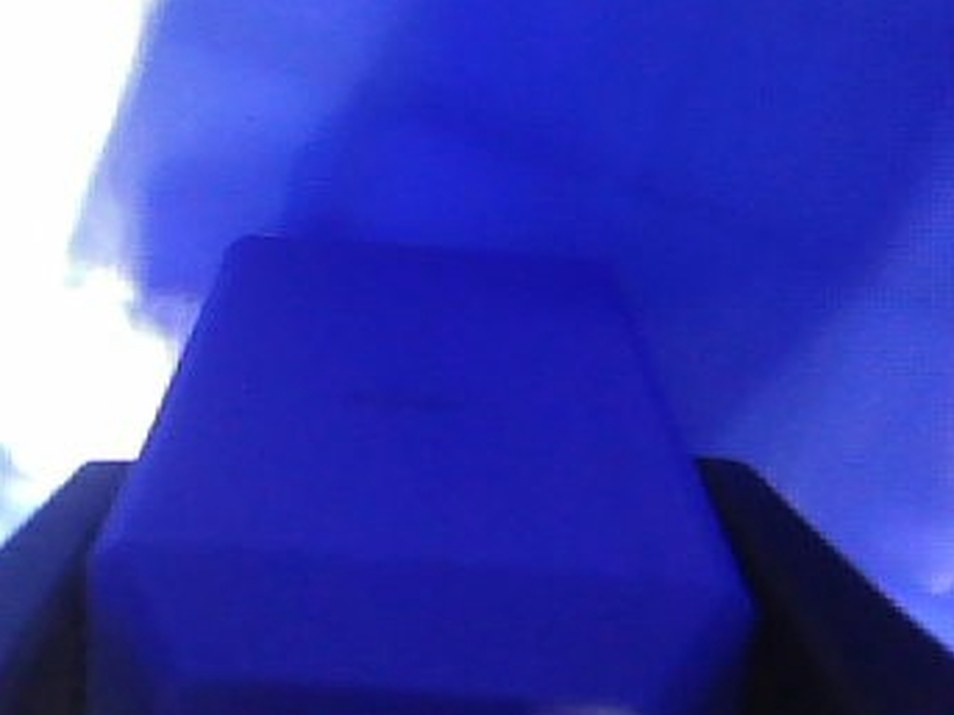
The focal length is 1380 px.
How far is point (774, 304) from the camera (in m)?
0.179
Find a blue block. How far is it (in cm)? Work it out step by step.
Pixel: (415, 585)
Edge pixels: (90, 585), (741, 585)
Apparent span = 741 - 90 = 651 px
Physical span ≈ 4.1 cm
Depth = focal length * physical span / apparent span = 1380 * 4.1 / 651 = 8.7 cm
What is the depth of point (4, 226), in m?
0.184
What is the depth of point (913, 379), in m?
0.178
